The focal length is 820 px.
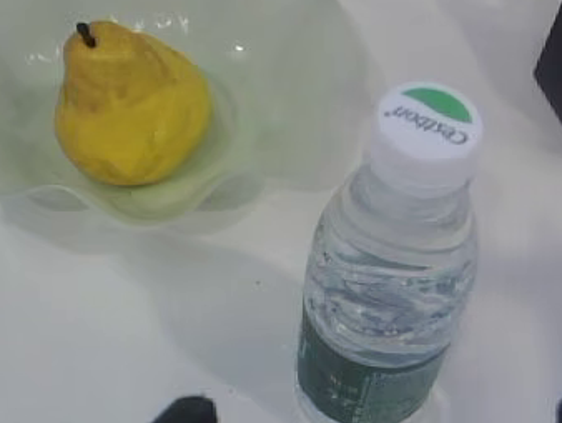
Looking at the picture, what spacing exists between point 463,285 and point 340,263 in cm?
4.2

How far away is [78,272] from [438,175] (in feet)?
0.741

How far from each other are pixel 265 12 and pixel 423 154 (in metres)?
0.270

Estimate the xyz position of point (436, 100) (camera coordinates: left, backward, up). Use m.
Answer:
(-0.044, -0.229, 0.031)

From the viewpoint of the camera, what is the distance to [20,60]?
18.02 inches

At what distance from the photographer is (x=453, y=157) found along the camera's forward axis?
21.8 cm

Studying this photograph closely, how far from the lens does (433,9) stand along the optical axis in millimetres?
527

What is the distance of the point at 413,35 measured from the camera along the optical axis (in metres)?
0.511

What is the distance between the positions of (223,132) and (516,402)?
20.7cm

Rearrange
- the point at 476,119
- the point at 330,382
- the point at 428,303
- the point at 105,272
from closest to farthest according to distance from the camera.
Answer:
1. the point at 476,119
2. the point at 428,303
3. the point at 330,382
4. the point at 105,272

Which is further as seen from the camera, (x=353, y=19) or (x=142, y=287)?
(x=353, y=19)

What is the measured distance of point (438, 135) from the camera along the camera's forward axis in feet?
0.729

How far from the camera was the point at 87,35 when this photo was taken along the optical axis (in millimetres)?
358

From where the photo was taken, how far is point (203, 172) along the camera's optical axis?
43.1 centimetres

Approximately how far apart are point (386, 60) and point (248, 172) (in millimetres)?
127

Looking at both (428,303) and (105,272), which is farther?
(105,272)

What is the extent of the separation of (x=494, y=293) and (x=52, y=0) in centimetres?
28.3

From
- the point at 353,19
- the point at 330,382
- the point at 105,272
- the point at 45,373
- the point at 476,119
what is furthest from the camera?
the point at 353,19

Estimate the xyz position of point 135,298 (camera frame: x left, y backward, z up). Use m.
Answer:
(0.067, -0.390, -0.041)

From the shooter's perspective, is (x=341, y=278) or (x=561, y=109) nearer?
(x=341, y=278)

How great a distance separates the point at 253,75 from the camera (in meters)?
0.471

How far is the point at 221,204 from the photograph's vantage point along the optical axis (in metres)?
0.424

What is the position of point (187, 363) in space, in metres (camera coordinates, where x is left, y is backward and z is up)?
(0.042, -0.370, -0.068)
